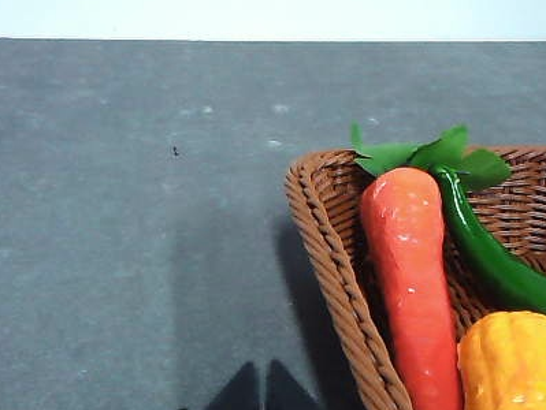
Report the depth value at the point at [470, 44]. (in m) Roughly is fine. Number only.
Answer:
0.77
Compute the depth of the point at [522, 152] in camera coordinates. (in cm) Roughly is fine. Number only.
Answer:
36
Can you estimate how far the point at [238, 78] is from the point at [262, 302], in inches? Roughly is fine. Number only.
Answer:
14
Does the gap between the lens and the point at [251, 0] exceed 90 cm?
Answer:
no
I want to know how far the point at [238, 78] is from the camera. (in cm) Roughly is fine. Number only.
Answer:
63
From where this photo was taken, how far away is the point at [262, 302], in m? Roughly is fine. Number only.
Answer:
0.33
